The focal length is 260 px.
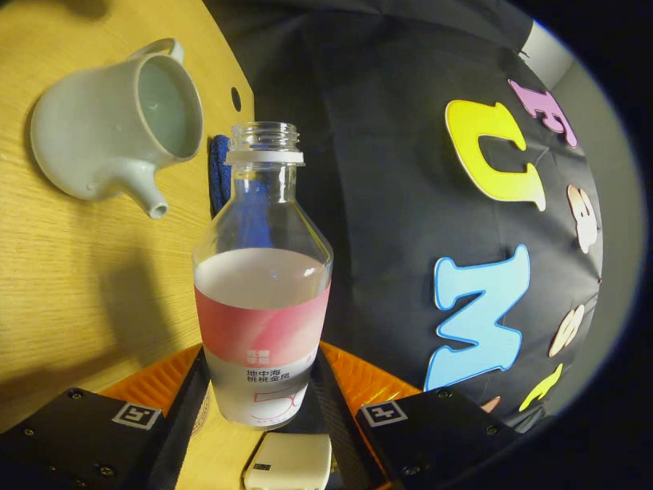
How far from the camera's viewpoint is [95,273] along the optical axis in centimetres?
11.3

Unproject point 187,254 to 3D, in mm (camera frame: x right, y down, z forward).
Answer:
(-141, 12, 235)

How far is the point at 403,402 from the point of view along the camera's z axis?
0.252 feet

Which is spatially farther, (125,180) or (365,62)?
(365,62)

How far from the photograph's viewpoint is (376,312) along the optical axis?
0.489 m

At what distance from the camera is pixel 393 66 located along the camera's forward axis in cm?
48.7

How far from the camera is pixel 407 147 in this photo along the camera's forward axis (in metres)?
0.506

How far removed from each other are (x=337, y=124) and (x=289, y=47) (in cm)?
24.6

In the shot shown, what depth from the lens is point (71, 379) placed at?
7.1cm

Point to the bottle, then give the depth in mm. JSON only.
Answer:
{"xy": [263, 293], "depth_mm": 83}

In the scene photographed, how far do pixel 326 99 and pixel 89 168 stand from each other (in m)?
0.558

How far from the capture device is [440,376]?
483 mm

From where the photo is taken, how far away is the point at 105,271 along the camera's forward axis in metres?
0.122

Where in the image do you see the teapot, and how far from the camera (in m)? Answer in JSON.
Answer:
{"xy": [112, 132], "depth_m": 0.059}

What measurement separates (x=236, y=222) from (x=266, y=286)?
0.094ft

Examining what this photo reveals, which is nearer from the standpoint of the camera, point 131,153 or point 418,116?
point 131,153

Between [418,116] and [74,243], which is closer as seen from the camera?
[74,243]

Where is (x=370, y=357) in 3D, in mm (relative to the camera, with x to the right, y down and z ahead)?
(104, 259, 485)

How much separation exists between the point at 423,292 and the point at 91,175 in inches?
20.97
